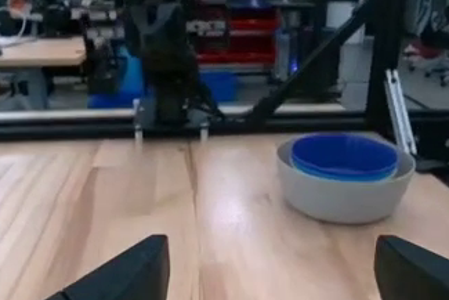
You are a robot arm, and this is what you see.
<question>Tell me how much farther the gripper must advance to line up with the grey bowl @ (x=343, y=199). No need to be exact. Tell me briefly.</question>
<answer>Looks like 13 inches.</answer>
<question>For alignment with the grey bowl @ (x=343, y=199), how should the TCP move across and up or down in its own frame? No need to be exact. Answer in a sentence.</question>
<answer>You'd move 4 inches right and 5 inches down.</answer>
